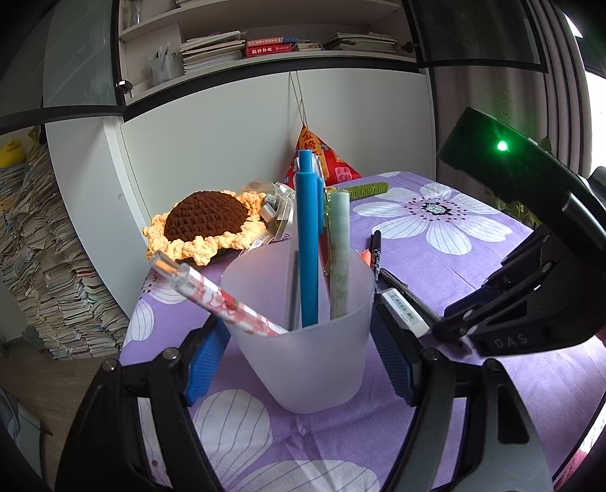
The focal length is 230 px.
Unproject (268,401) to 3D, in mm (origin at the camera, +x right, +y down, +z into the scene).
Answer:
(-25, 109, 136)

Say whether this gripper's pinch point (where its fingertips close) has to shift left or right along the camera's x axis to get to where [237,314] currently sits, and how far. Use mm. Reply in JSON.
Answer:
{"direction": "left", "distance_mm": 24}

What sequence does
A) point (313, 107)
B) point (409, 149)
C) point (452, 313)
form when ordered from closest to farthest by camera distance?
1. point (452, 313)
2. point (313, 107)
3. point (409, 149)

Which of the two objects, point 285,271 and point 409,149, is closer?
point 285,271

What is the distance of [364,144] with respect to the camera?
2.240 feet

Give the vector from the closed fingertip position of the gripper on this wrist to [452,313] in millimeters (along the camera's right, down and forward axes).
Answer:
(119, 19, 23)

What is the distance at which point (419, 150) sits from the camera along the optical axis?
2.486 feet

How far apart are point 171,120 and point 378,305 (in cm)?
64.6

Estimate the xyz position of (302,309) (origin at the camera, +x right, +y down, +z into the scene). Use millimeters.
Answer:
(-1, 34, 125)

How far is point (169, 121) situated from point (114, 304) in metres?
0.693

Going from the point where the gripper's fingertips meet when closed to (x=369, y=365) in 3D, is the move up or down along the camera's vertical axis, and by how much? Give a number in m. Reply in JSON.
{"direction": "down", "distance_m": 0.052}

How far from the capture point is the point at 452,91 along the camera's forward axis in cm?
60.5

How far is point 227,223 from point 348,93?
573mm

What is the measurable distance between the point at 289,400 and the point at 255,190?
309mm

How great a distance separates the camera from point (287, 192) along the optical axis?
0.315m

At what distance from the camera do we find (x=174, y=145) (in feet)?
1.668

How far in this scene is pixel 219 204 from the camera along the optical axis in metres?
0.304

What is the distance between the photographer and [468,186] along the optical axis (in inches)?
28.73

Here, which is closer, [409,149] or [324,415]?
[324,415]

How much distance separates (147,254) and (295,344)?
28.6cm

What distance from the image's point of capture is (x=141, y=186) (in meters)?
0.524

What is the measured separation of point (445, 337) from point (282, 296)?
0.411 feet

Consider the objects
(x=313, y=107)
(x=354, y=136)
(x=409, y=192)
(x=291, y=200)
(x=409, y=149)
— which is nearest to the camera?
(x=291, y=200)

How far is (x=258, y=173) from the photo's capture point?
2.048 feet

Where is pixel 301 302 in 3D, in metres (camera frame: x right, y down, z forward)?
(-0.002, 0.030, 0.124)

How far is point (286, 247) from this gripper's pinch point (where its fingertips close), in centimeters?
3.6

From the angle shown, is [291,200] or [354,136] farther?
[354,136]
